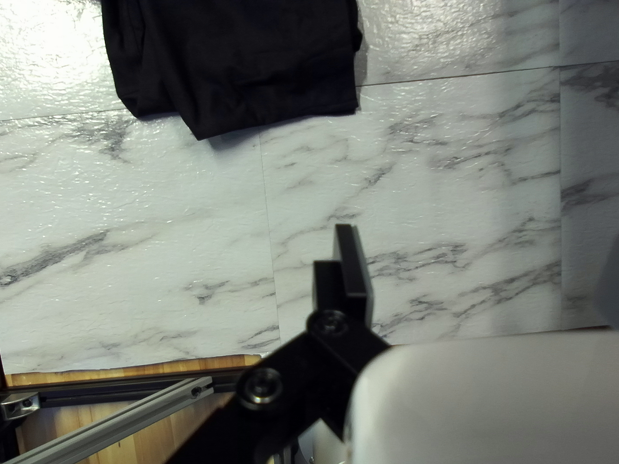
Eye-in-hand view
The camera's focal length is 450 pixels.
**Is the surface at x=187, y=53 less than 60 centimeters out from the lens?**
yes

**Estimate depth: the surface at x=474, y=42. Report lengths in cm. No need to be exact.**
46 centimeters

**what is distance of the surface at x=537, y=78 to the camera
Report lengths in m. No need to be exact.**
0.46 meters

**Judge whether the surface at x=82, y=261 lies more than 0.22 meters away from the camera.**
yes

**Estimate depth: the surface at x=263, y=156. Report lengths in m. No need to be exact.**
0.46 meters

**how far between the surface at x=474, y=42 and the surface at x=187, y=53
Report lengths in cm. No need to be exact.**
28 centimeters

